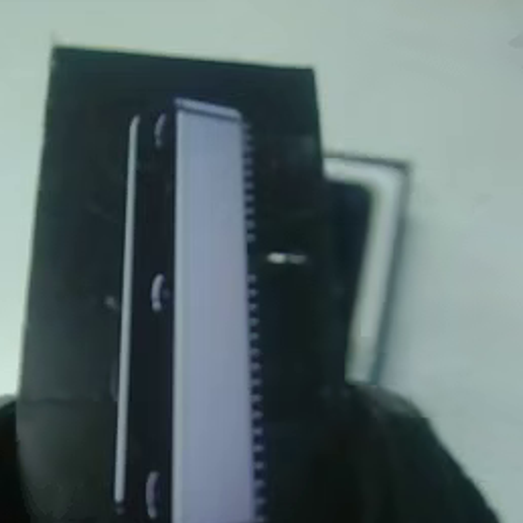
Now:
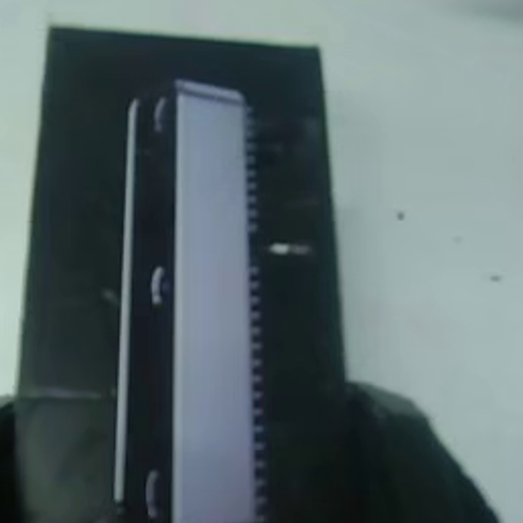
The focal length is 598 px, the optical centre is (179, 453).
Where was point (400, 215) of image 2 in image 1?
[487, 204]
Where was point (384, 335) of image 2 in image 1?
[469, 282]
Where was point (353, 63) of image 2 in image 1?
[455, 109]
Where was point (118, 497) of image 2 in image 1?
moved
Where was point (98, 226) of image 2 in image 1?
moved
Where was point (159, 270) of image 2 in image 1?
moved
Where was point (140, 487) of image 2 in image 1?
moved
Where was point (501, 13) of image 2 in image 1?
out of view
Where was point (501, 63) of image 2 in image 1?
out of view
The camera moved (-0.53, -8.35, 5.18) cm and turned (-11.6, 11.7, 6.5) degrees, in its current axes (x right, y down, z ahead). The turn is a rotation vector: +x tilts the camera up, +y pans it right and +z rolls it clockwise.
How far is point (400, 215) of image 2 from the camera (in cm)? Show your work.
Match in image 1: (487, 204)
Lens distortion: small
Corrected for the turn = (487, 204) rotated by (11.6, -11.7, -6.5) degrees = (334, 45)
Parallax in y = 45 − 215 = -170 px
Pixels from centre = 45 − 453 = -408 px
Depth = (focal length × move down − pixels from centre × move ahead) / parallax = (598 × (-8.35) − (-408) × 5.18) / (-170) = (-4993.3 − (-2113.44)) / (-170) = -2879.86 / (-170) = 16.9 cm
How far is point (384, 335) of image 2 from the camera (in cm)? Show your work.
Match in image 1: (469, 282)
Lens distortion: small
Corrected for the turn = (469, 282) rotated by (11.6, -11.7, -6.5) degrees = (320, 133)
Parallax in y = 133 − 335 = -202 px
Pixels from centre = 133 − 453 = -320 px
Depth = (focal length × move down − pixels from centre × move ahead) / parallax = (598 × (-8.35) − (-320) × 5.18) / (-202) = (-4993.3 − (-1657.6)) / (-202) = -3335.7 / (-202) = 16.5 cm
